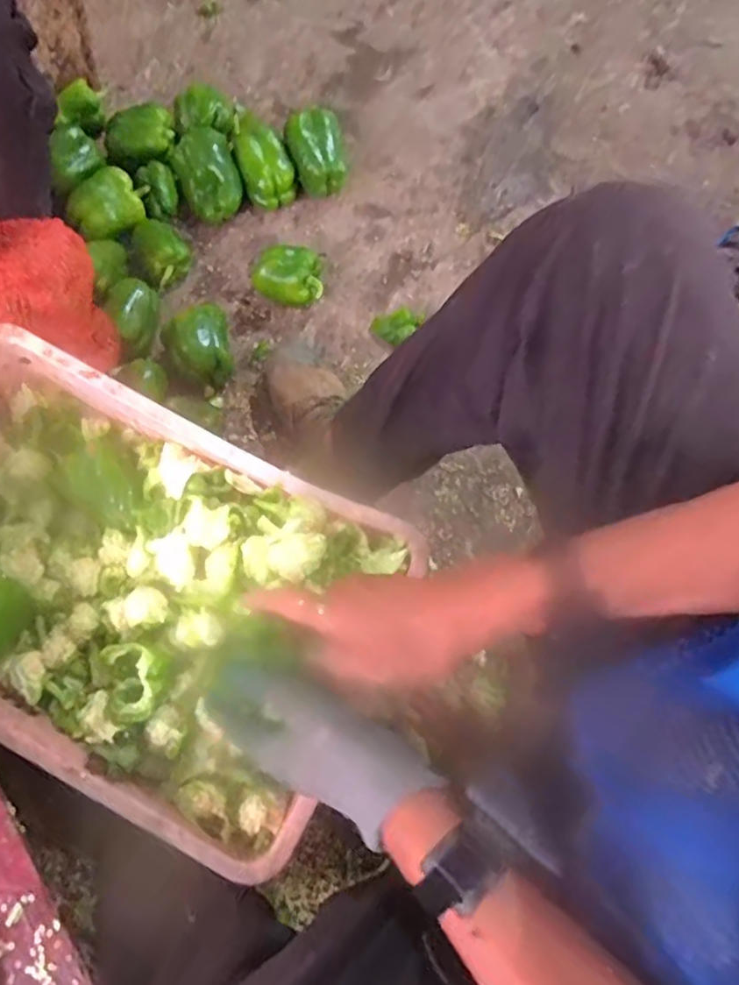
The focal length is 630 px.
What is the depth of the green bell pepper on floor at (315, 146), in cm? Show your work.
Edge pixels: (303, 108), (332, 195)
True size ≈ 14.3 cm
Apparent size = √((332 − 303)² + (195 − 108)²) = 92 px
Depth = focal length × true size ÷ apparent size = 630 × 14.3 ÷ 92 = 97.9 cm
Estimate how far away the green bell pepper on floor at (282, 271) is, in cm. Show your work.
Edge pixels: (250, 275), (321, 274)
True size ≈ 10.7 cm
Apparent size = √((321 − 250)² + (275 − 274)²) = 71 px
Depth = focal length × true size ÷ apparent size = 630 × 10.7 ÷ 71 = 94.9 cm
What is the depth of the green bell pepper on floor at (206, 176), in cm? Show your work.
Edge pixels: (190, 128), (225, 222)
True size ≈ 15.6 cm
Apparent size = √((225 − 190)² + (222 − 128)²) = 100 px
Depth = focal length × true size ÷ apparent size = 630 × 15.6 ÷ 100 = 98.3 cm
